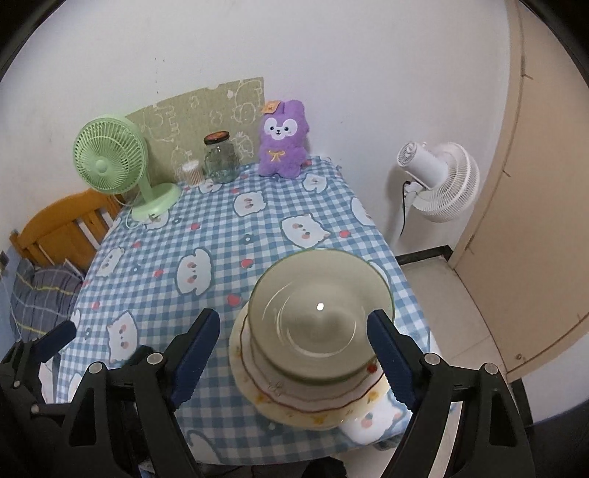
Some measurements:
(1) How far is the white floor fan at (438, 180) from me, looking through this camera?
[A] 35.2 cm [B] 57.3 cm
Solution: [B]
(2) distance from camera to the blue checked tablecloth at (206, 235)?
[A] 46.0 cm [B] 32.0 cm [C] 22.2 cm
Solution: [A]
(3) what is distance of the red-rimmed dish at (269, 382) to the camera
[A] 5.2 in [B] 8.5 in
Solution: [B]
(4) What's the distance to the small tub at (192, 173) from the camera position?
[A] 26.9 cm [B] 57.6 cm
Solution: [B]
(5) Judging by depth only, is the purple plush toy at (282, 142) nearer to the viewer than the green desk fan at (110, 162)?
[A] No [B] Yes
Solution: [A]
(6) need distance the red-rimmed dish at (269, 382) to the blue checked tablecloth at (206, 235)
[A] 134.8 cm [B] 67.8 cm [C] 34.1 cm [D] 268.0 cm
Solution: [C]
